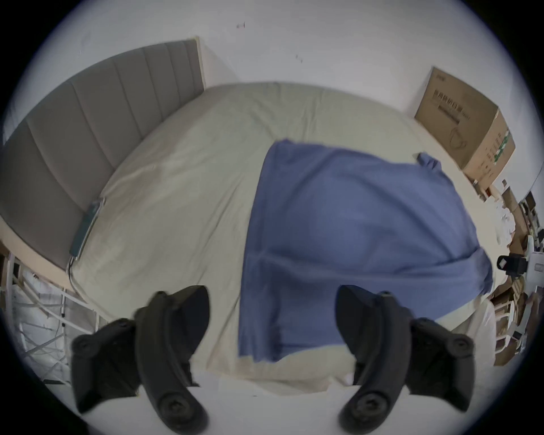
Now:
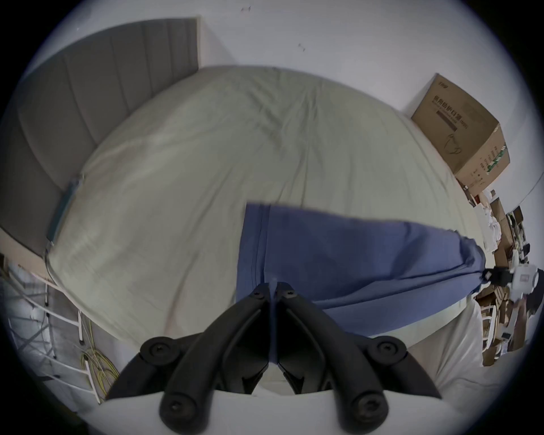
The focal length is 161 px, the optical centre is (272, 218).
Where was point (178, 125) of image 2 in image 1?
[187, 150]
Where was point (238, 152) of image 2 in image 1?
[243, 173]
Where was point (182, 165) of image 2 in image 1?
[194, 188]
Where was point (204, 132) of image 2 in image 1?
[211, 156]
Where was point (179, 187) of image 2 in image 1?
[191, 208]
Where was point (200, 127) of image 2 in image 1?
[207, 150]
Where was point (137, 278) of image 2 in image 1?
[157, 287]
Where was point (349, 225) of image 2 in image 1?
moved
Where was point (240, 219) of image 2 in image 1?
[245, 235]
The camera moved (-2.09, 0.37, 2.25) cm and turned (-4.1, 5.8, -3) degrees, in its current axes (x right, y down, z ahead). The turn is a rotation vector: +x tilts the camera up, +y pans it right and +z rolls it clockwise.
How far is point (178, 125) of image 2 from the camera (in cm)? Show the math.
In image 1: (187, 150)
Lens distortion: too large to triangulate
Depth ≈ 26.9 cm
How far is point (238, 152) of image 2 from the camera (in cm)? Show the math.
In image 1: (243, 173)
Lens distortion: small
Without the rotation = (243, 173) rotated by (4.1, -5.8, 3) degrees = (228, 157)
Parallax in x = 228 - 238 = -10 px
Pixels from centre = 228 - 272 = -44 px
Depth = (focal length × move right - pixels from centre × move ahead) / parallax = (161 × (-2.09) - (-44) × 2.25) / (-10) = (-336.49 - (-99)) / (-10) = -237.49 / (-10) = 23.7 cm
